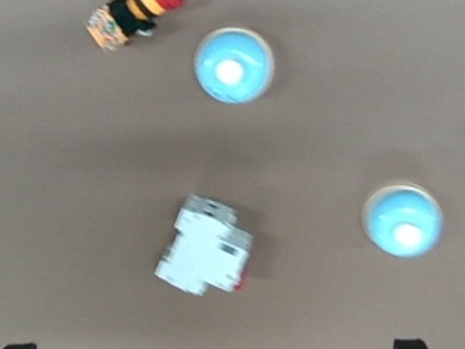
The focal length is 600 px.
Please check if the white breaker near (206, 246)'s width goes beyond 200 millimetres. no
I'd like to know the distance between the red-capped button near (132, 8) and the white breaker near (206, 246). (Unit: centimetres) approximately 21.1 centimetres
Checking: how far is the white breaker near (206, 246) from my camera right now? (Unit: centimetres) approximately 52.7 centimetres
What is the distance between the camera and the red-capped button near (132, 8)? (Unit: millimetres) approximately 482 millimetres
